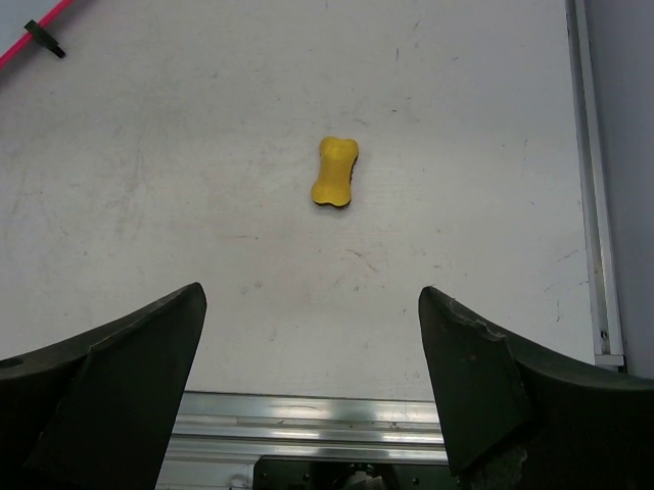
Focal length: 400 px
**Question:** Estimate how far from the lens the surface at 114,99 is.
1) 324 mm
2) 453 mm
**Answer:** 2

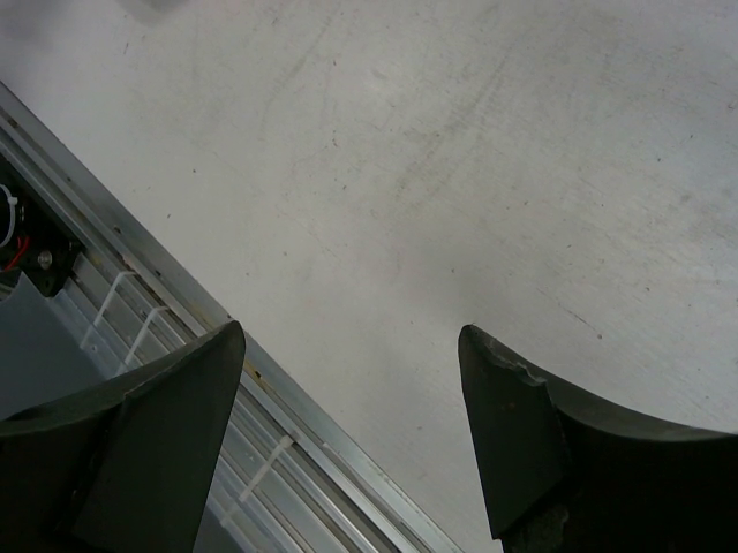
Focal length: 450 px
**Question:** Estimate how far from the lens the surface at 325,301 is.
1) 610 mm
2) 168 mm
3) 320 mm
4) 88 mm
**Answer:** 3

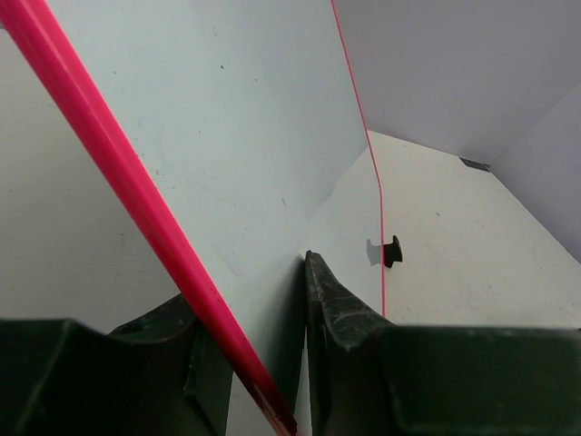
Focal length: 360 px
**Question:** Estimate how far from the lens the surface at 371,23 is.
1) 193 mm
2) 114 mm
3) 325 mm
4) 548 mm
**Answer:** 4

